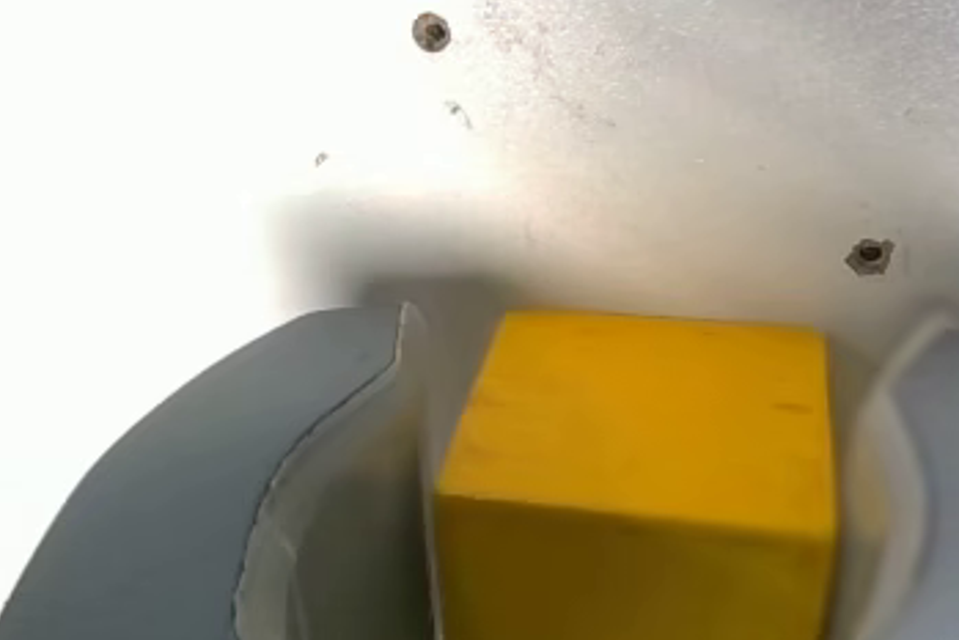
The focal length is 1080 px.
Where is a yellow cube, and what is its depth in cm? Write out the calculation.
Location: (638, 515)
Edge pixels: (438, 523), (836, 523)
Size in the image = 836 - 438 = 398 px
Real size: about 3.9 cm
Depth = focal length * real size / size in the image = 1080 * 3.9 / 398 = 10.6 cm
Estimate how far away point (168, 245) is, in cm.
15.2
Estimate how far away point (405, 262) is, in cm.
14.3
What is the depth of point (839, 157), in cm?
12.0
